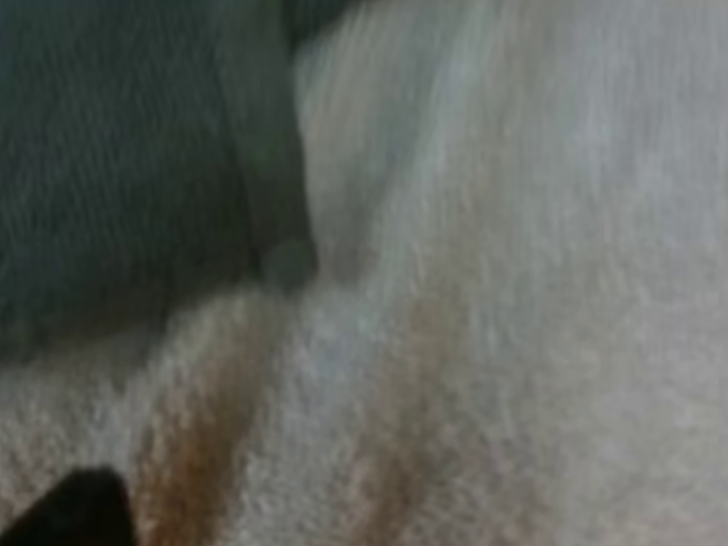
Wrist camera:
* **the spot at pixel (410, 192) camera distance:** 24.1 cm
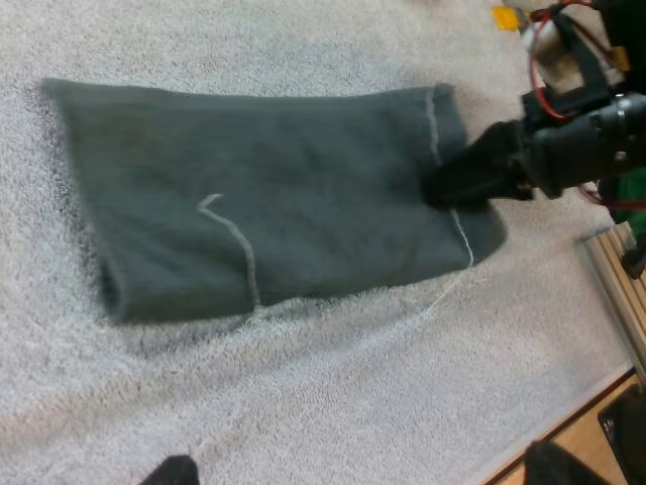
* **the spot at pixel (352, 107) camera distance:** 47.0 cm
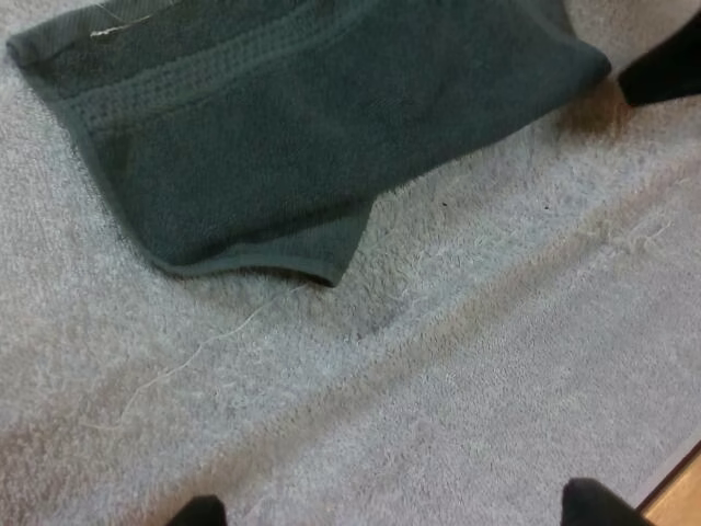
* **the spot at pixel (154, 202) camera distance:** 33.4 cm
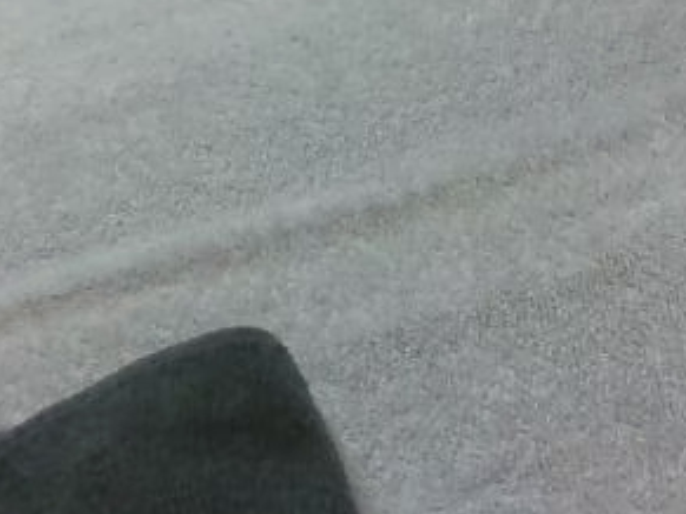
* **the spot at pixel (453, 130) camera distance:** 45.1 cm
